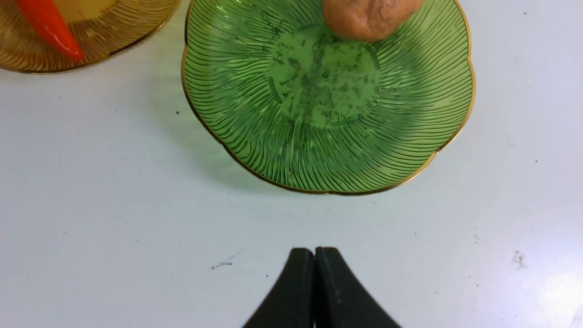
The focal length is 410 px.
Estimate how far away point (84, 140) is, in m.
0.36
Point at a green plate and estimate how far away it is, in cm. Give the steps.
Position in the image: (319, 151)
Opposite edges: (186, 97), (474, 97)
Size in pixels = 474 - 186 = 288 px
Actual size ≈ 24.3 cm
Distance = focal length · actual size / size in pixels = 410 · 24.3 / 288 = 34.6 cm
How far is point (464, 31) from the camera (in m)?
0.37
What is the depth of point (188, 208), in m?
0.35
